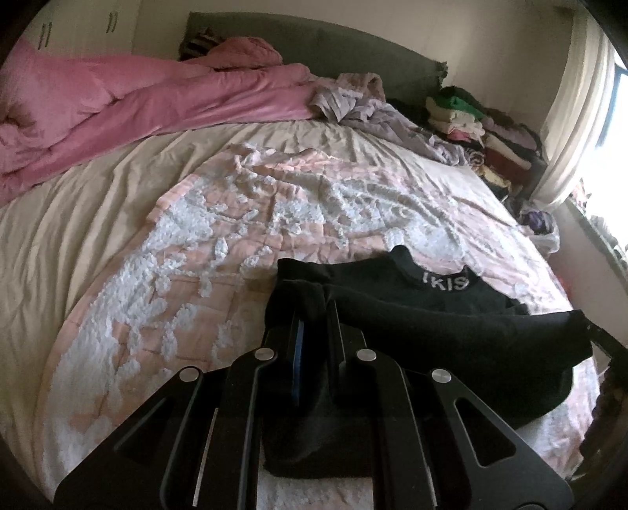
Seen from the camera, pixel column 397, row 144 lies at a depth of 78cm.
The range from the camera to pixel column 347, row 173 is 45cm.
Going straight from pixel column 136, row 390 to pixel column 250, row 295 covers 13cm.
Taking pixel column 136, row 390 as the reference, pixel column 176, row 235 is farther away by 12cm.
